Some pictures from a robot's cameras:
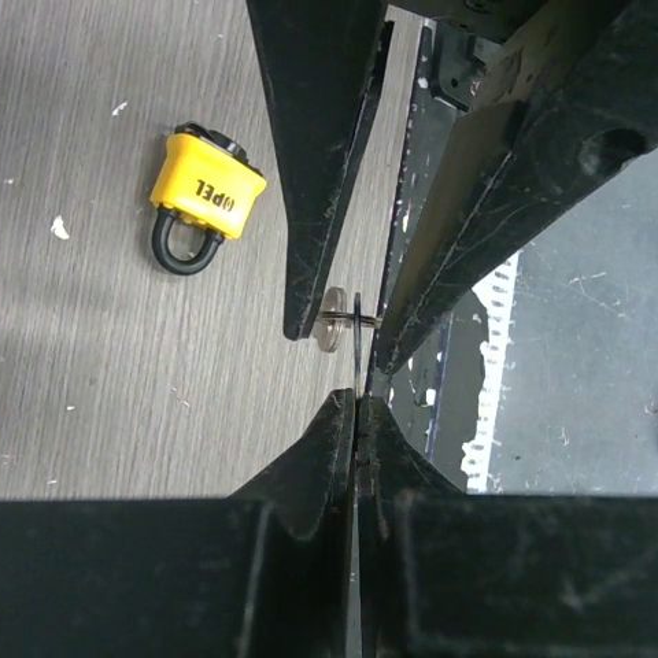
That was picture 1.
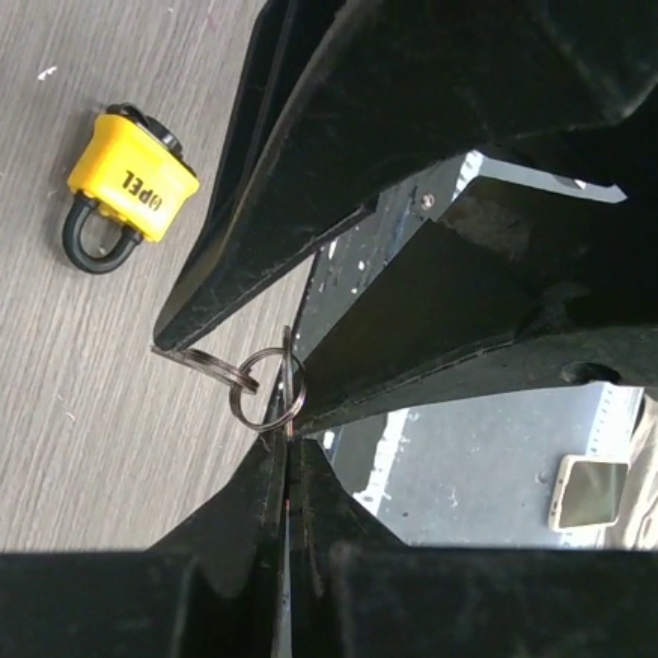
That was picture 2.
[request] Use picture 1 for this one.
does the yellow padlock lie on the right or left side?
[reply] Left.
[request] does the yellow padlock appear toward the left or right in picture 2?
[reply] Left.
